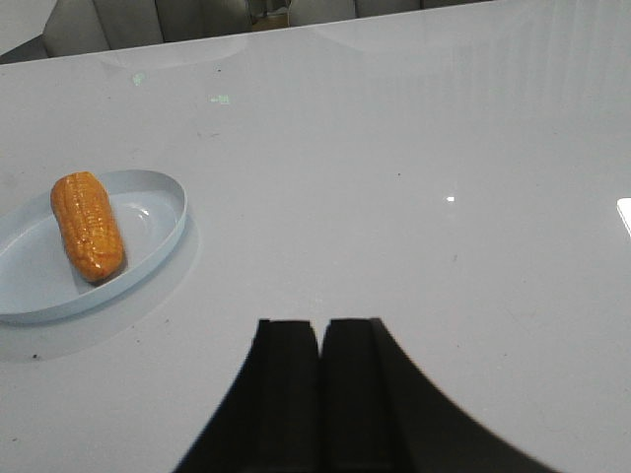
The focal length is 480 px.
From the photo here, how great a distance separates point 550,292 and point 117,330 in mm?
278

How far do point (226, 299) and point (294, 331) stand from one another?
0.806ft

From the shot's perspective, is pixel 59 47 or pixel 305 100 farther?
pixel 59 47

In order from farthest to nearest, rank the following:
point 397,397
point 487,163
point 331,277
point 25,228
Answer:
point 25,228, point 487,163, point 331,277, point 397,397

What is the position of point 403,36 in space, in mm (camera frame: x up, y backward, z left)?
(273, -709, -133)

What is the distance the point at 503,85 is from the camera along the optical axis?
528 mm

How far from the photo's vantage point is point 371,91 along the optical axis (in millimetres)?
575

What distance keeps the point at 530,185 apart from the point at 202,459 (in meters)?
0.37

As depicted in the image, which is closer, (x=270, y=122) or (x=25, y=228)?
(x=25, y=228)

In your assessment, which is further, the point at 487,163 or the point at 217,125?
the point at 217,125

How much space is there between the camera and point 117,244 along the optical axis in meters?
0.37

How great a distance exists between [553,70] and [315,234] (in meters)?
0.35

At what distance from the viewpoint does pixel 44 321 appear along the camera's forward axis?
347mm

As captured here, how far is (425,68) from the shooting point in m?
0.60

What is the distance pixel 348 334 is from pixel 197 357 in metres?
0.22

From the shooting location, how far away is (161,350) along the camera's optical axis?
1.017 ft

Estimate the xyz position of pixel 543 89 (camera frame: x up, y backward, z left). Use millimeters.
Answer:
(140, -505, -238)

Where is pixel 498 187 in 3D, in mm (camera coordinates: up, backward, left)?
(30, -385, -147)

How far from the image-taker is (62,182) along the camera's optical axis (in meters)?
0.42

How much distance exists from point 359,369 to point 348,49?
679 millimetres

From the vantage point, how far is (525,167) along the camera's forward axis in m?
0.40

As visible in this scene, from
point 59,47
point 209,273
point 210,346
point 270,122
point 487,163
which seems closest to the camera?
point 210,346

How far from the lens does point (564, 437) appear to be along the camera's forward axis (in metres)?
0.23
